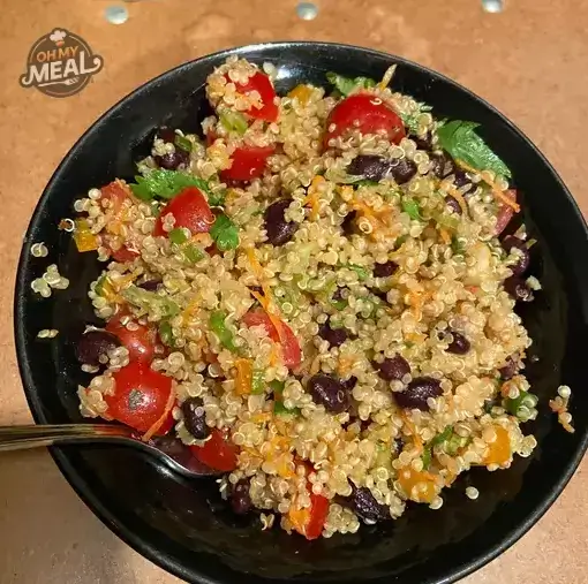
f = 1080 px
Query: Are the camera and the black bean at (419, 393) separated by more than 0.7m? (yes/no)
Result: No
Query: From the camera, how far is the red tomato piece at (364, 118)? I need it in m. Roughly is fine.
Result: Around 0.34m
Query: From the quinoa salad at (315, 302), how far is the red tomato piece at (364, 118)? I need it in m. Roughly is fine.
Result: Around 0.06m
